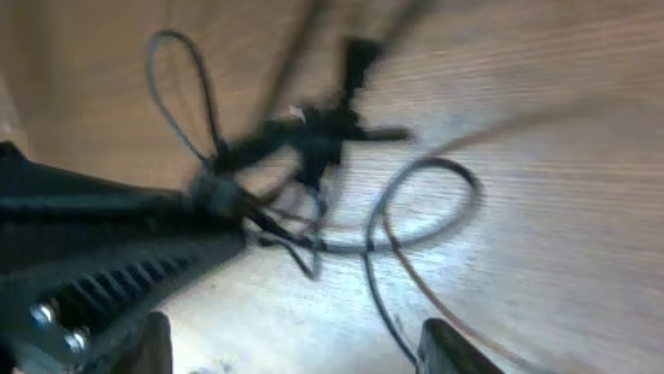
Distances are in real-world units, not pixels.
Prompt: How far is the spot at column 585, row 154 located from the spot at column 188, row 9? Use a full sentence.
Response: Measured in 3D, the distance from the spot at column 585, row 154 to the spot at column 188, row 9 is 26.2 cm.

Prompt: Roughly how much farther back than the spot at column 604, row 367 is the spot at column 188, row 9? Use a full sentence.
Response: Taking the spot at column 604, row 367 as the reference, the spot at column 188, row 9 is farther away by 12.1 cm.

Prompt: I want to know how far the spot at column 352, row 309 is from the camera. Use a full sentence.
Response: The picture puts the spot at column 352, row 309 at a depth of 35.3 cm.

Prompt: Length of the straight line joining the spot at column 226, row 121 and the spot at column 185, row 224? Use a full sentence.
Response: A straight line from the spot at column 226, row 121 to the spot at column 185, row 224 would be 21.4 cm long.

